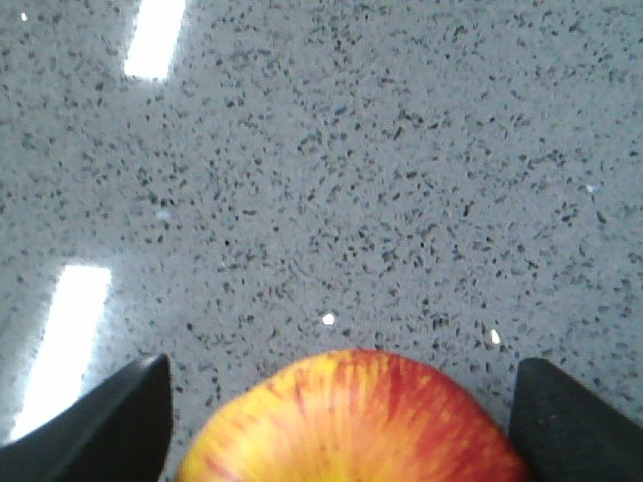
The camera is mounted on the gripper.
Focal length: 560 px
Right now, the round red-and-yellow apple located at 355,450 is 2.8 cm from the gripper tips.
